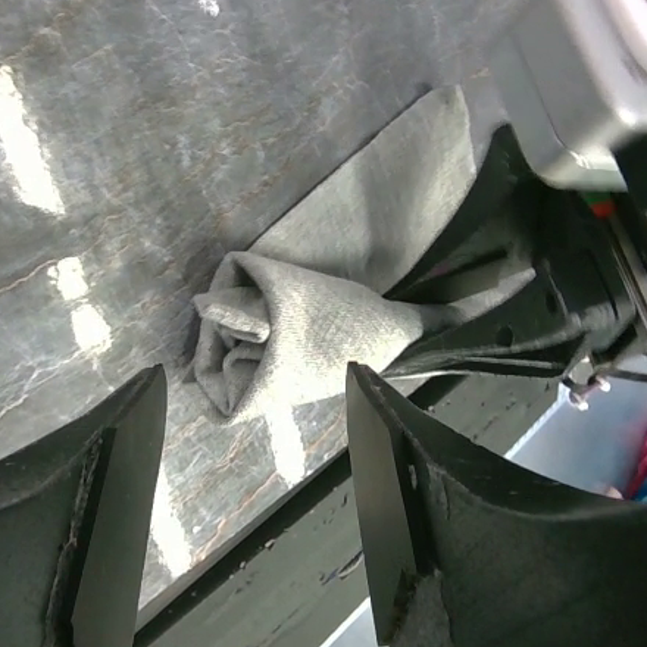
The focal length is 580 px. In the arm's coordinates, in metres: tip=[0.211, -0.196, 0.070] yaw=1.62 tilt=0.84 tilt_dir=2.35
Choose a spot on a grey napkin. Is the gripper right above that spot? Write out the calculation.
Grey napkin: at (293, 308)
Going straight down, the gripper lands at: (134, 310)
Offset right in the picture: about 0.044 m
Offset up in the picture: about 0.000 m
Picture right, in the arm's axes = (cos(yaw), sin(yaw)) = (cos(1.62), sin(1.62)) = (-0.049, 0.999)
Picture up, in the arm's axes = (-sin(yaw), cos(yaw)) = (-0.999, -0.049)
Move = offset right * picture right + offset up * picture up = 0.044 * (-0.049, 0.999) + 0.000 * (-0.999, -0.049) = (-0.002, 0.044) m
Target = tip + move = (0.211, -0.196) + (-0.002, 0.044) = (0.209, -0.152) m
Length of the move = sqrt((-0.002)^2 + 0.044^2) = 0.044 m
Lined up (within 0.02 m)? 0.044 >= 0.02, so no
